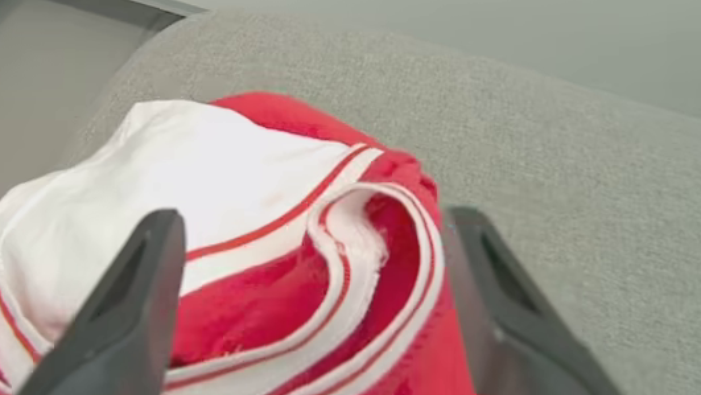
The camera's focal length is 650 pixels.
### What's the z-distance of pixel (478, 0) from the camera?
Depth: 72.0 cm.

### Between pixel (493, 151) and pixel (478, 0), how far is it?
About 41.6 cm, straight-line.

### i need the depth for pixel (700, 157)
It's 39.1 cm away.

